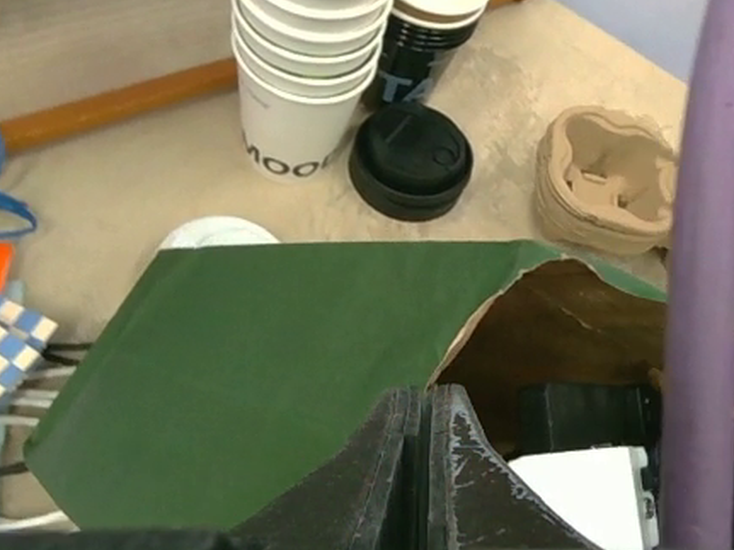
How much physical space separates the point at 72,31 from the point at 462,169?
298 mm

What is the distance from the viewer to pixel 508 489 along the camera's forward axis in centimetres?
8.8

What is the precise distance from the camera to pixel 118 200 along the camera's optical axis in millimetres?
504

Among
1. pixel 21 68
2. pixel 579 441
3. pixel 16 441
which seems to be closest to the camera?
pixel 579 441

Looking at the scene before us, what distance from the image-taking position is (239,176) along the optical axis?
1.742 ft

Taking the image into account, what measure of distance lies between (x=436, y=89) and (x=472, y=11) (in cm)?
13.6

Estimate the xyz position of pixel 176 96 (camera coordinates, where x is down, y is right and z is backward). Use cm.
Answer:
(-12.4, -13.0, -52.9)

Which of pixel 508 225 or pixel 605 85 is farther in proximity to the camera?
pixel 605 85

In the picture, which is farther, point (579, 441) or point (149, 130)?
point (149, 130)

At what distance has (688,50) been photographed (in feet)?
2.289

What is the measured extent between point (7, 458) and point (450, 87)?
16.30 inches

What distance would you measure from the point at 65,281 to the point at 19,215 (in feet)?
0.167

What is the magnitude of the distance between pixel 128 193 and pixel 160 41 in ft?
0.442

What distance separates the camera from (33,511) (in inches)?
16.13

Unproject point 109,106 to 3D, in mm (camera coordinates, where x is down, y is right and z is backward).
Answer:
(-112, -168, -510)

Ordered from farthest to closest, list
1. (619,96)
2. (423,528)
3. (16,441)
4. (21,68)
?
(619,96) > (21,68) > (16,441) > (423,528)

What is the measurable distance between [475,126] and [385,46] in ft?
0.406

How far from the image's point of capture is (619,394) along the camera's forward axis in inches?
8.59

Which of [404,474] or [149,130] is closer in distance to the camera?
[404,474]

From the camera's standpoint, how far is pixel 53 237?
0.484m

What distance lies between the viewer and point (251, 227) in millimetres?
488

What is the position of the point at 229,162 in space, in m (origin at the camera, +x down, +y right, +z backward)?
(-0.079, -0.095, -0.534)

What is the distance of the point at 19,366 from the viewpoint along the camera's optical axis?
40.4cm
